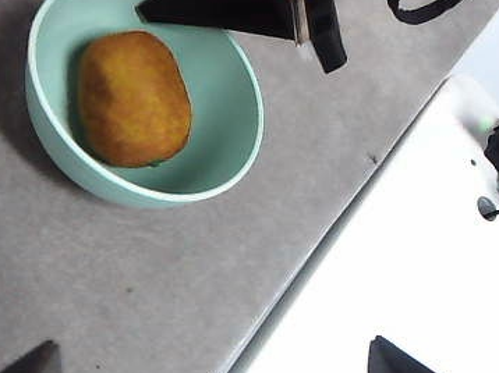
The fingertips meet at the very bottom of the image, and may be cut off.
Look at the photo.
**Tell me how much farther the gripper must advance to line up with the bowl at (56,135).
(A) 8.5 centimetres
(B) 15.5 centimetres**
(B)

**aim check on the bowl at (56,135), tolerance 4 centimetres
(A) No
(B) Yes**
(A)

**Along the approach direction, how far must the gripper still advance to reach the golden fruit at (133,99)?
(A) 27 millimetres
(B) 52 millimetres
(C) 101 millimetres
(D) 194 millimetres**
(D)

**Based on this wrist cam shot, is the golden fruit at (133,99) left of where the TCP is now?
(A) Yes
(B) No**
(A)

